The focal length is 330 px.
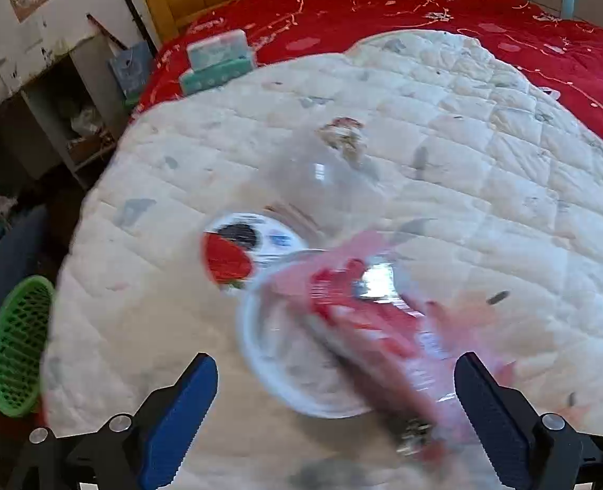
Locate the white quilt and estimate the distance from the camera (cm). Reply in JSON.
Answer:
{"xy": [466, 163], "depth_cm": 29.2}

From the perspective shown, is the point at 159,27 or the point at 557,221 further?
the point at 159,27

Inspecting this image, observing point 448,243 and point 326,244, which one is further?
point 326,244

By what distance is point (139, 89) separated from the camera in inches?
60.37

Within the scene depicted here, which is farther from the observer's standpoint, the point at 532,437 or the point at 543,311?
the point at 543,311

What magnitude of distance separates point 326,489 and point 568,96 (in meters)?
0.648

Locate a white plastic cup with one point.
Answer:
(292, 358)

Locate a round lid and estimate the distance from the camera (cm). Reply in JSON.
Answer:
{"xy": [250, 253], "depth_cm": 20.5}

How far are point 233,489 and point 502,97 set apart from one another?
555 mm

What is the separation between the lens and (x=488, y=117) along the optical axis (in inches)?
13.74

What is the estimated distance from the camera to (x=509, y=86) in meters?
0.405

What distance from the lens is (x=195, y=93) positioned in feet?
1.982

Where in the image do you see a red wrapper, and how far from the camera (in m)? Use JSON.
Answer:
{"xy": [377, 327], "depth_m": 0.148}

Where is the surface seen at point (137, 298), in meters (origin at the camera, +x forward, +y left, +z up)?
(0.256, 0.144, -0.044)

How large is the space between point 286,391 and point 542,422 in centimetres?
11.2

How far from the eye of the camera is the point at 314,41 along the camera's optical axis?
669mm

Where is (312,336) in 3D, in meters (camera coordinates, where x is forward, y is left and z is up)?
(0.159, -0.005, -0.046)

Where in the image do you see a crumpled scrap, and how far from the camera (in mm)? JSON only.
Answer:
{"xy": [348, 134], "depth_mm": 279}

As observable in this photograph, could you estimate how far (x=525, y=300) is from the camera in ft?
0.545

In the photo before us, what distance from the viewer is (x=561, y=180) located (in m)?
0.257

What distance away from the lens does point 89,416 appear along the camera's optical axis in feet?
0.657

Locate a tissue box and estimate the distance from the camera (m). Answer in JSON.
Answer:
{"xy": [219, 60], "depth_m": 0.571}

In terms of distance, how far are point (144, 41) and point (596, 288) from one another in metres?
2.042
